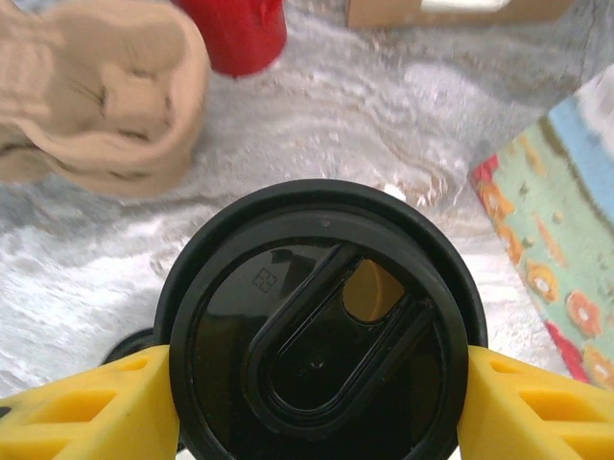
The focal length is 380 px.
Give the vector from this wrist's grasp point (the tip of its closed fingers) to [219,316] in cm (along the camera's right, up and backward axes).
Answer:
(-2.4, 1.4, 0.0)

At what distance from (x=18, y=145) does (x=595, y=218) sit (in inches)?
14.38

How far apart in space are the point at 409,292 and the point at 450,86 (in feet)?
1.061

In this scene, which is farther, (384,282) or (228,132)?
(228,132)

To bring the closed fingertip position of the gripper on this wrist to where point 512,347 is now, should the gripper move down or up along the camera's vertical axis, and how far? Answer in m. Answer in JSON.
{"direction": "down", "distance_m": 0.064}

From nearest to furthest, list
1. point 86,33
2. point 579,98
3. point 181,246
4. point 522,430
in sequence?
point 522,430, point 579,98, point 86,33, point 181,246

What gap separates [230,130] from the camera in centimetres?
35.7

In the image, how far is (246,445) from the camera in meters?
0.091

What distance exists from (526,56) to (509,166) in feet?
0.520

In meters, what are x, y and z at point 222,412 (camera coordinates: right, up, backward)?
(-0.022, -0.045, -0.092)

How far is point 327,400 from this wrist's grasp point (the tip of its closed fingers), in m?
0.009

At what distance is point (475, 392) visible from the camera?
7.9cm

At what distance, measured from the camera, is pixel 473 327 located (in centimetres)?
9.9

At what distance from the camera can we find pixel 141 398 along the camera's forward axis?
0.071m

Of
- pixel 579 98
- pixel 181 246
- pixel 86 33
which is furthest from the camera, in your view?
pixel 181 246

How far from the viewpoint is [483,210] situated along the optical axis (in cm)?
33.7

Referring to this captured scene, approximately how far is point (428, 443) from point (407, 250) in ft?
0.153

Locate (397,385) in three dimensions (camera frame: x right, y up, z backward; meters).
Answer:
(0.021, -0.039, -0.093)

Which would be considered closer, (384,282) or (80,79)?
(384,282)

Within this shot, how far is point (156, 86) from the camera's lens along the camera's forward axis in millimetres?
264

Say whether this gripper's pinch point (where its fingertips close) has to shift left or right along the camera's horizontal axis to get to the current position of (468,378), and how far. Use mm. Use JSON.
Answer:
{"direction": "right", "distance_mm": 34}

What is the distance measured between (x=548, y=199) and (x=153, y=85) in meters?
0.282

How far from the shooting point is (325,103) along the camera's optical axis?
35.8cm

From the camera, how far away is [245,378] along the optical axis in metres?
0.092

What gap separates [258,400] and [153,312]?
27.5 centimetres

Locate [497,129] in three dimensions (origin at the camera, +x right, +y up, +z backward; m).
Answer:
(0.173, 0.094, -0.348)
